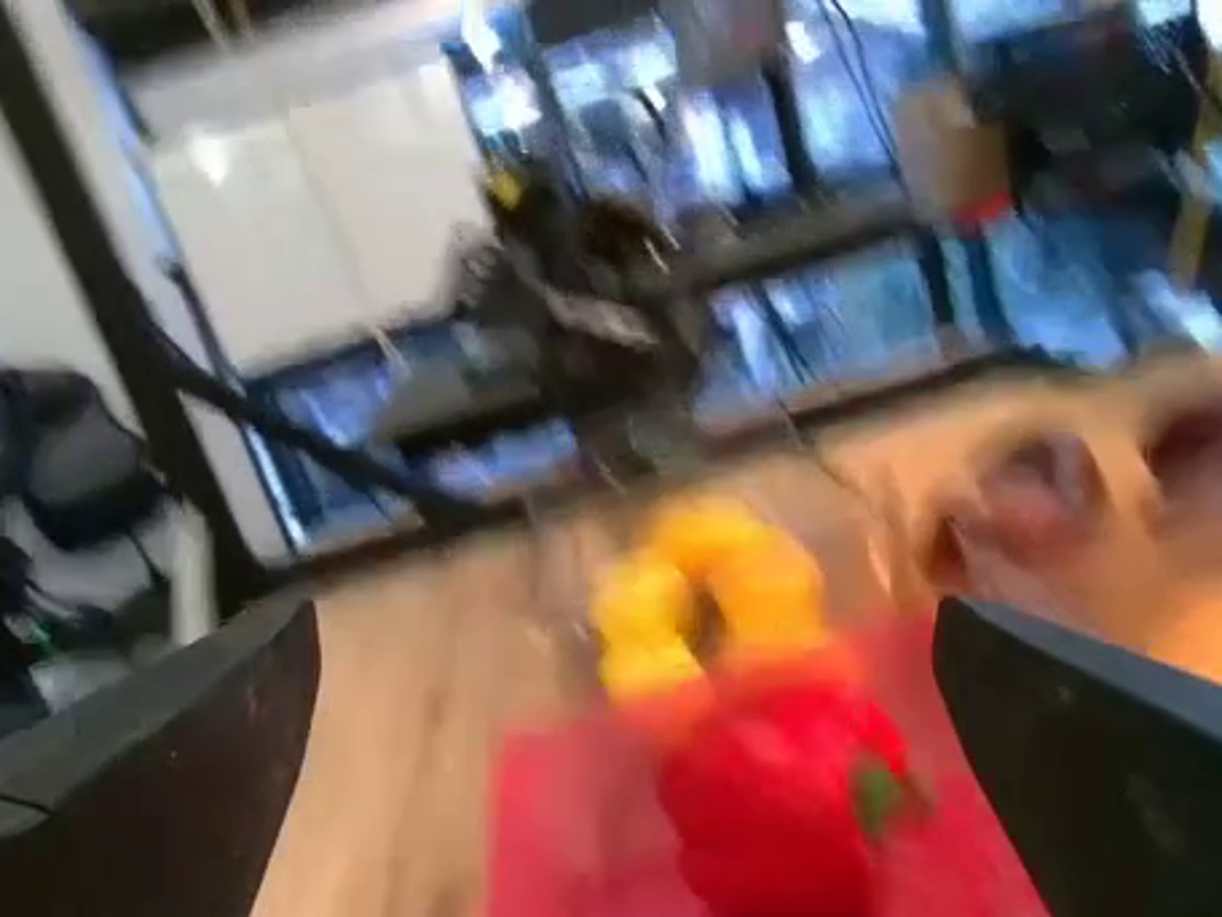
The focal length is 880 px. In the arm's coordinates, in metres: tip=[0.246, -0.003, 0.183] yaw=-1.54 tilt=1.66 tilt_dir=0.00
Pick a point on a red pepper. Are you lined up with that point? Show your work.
Red pepper: at (775, 776)
Where the gripper would land, going straight down: below the picture
Error right in the picture ≈ 0.023 m
Error up in the picture ≈ 0.142 m
Picture right, in the arm's axes = (cos(yaw), sin(yaw)) = (cos(-1.54), sin(-1.54)) = (0.031, -1.000)
Picture up, in the arm's axes = (-sin(yaw), cos(yaw)) = (1.000, 0.031)
Move = error right × picture right + error up × picture up = 0.023 × (0.031, -1.000) + 0.142 × (1.000, 0.031) = (0.143, -0.019) m
New position = tip + move = (0.246, -0.003) + (0.143, -0.019) = (0.389, -0.022) m
Length of the move = √(0.143² + (-0.019)²) = 0.144 m
Lined up (within 0.02 m)? 0.144 ≥ 0.02, so no
